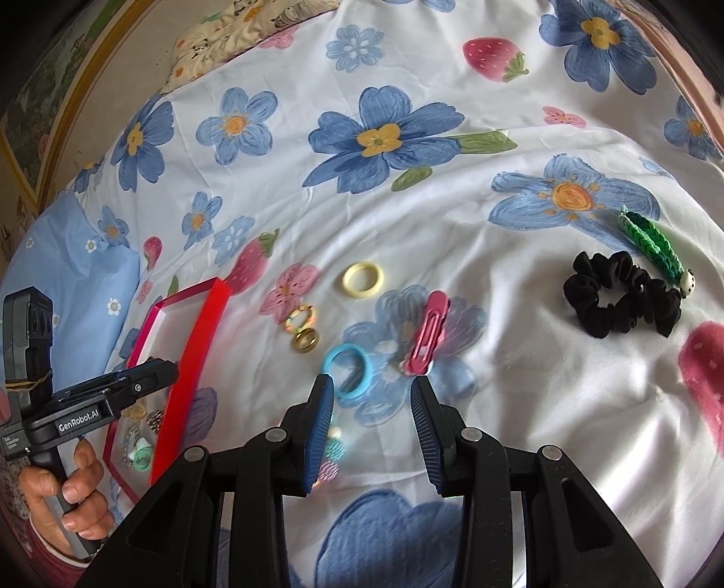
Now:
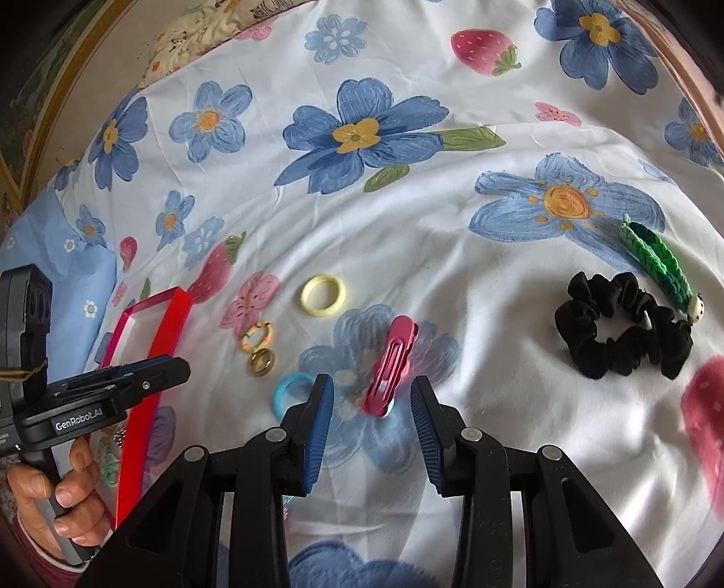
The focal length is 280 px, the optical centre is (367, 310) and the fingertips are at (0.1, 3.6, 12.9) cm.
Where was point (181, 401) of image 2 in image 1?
[223, 382]
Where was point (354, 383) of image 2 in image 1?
[396, 351]
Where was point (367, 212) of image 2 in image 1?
[398, 208]
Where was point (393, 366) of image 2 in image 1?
[431, 333]
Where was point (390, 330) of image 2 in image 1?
[426, 304]
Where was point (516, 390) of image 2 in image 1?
[536, 347]
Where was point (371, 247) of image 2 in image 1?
[404, 238]
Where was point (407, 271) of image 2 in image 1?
[438, 256]
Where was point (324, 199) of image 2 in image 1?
[355, 198]
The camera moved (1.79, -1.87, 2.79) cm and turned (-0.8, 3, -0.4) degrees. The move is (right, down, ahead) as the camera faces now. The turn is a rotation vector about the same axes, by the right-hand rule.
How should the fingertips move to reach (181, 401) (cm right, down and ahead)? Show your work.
Same point in image 1: (223, 382)
Lens distortion: too large to triangulate
Estimated depth: about 20.7 cm
Right of the camera: about -17.2 cm
Down from the camera: about 8.5 cm
Offset = (right, down, depth) - fingertips = (-17.2, 8.5, 20.7) - (0.1, 3.6, 12.9) = (-17.3, 4.9, 7.8) cm
Would the fingertips close on that exact spot? no
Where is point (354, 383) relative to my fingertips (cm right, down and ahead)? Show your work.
Same point in image 1: (396, 351)
Lens distortion: small
With the camera's turn undone = (396, 351) rotated by (0.8, -3, 0.4) degrees = (381, 347)
Disparity in y = 347 - 383 = -36 px
Pixels from centre = 347 - 310 = 37 px
Depth = (focal length * move down - pixels from centre * move ahead) / disparity = (280 * (-1.87) - 37 * 2.79) / (-36) = (-523.6 - 103.23) / (-36) = -626.83 / (-36) = 17.4 cm
Right of the camera: about -0.8 cm
Down from the camera: about 4.7 cm
Offset = (right, down, depth) - fingertips = (-0.8, 4.7, 17.4) - (0.1, 3.6, 12.9) = (-0.9, 1.1, 4.5) cm
Would the fingertips close on that exact spot? no
